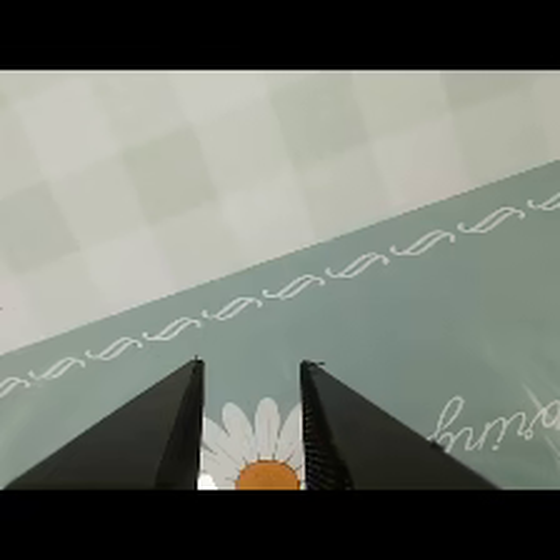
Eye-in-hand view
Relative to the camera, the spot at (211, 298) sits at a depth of 31.6 cm.
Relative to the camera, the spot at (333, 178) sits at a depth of 29.5 cm.
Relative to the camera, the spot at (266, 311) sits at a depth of 31.8 cm.
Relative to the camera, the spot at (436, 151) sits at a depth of 29.0 cm.
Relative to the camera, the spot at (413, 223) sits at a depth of 30.1 cm.
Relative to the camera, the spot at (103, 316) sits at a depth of 32.0 cm.
